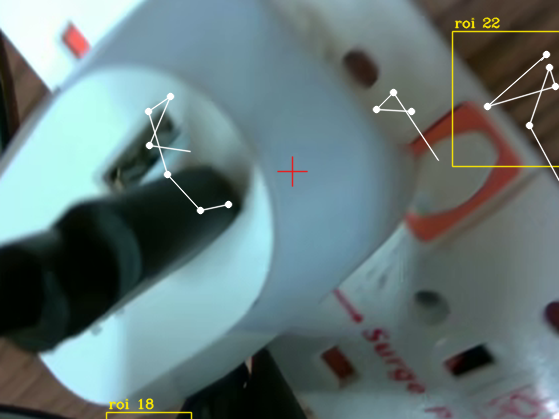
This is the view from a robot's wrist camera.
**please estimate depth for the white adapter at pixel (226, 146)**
approx. 48 mm

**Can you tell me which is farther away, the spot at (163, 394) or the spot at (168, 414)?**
the spot at (168, 414)

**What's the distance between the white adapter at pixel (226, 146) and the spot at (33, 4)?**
approx. 71 mm

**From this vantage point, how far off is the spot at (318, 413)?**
approx. 99 mm

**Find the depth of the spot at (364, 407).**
approx. 95 mm

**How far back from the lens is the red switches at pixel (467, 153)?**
approx. 77 mm

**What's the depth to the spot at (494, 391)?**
approx. 85 mm

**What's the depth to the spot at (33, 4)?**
approx. 88 mm

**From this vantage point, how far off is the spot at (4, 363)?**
approx. 164 mm

